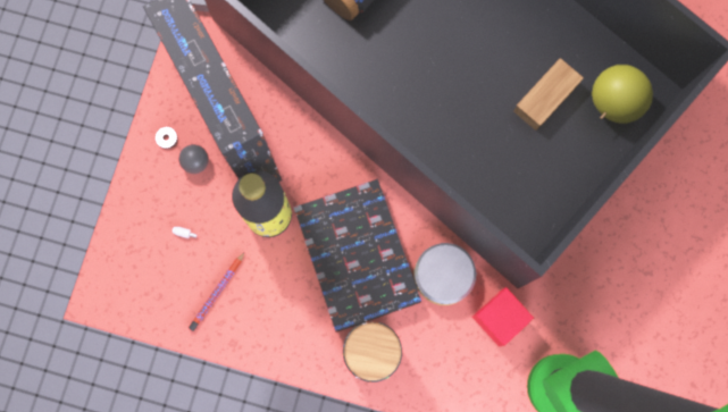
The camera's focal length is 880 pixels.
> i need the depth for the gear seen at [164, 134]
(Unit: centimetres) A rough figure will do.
128 cm
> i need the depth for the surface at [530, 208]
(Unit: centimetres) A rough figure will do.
127 cm
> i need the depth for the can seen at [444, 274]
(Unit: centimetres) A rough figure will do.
122 cm
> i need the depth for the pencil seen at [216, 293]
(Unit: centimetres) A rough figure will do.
124 cm
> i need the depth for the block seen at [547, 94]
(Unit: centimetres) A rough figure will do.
126 cm
